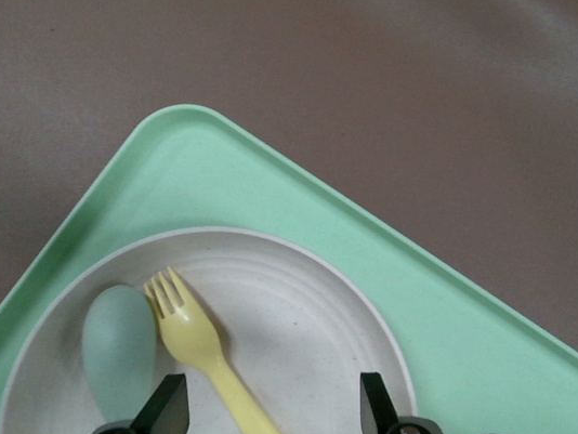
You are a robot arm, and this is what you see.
The planar move that aligns the end effector with the spoon at (118,339) is 8cm to the left and 1cm up.
Looking down the gripper's axis, the fingertips are behind the spoon at (118,339) by 4cm.
Right now, the tray at (461,334) is 12cm from the gripper tips.
Looking down the gripper's axis, the fingertips are behind the plate at (310,324) by 6cm.
To reach the fork at (212,360), the hand has to go left.
Counting only the direction the gripper points, the fork at (212,360) is ahead of the jaw tips by 5cm.
